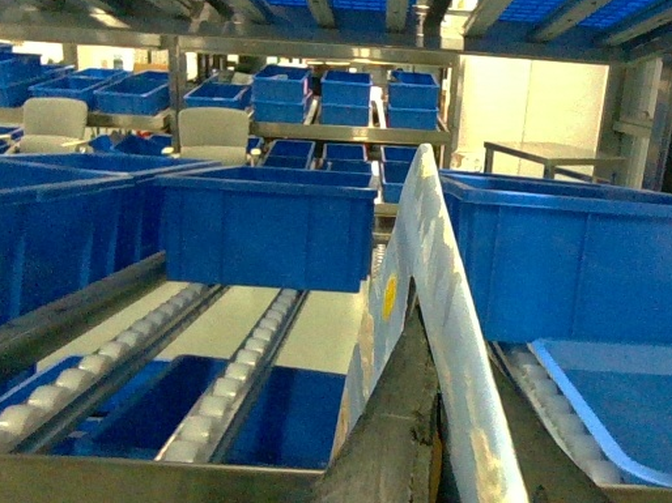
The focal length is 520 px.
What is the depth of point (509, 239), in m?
0.56
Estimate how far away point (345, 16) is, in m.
1.04
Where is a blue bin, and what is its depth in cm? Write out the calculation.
Pixel: (320, 208)
Opposite edges: (166, 220), (370, 233)
Span in pixels = sqrt((370 - 166)^2 + (233 - 220)^2) = 204 px
Real span: about 32.5 cm
Distance from the camera = focal length * real span / span in pixels = 520 * 32.5 / 204 = 82.8 cm
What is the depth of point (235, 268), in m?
0.84
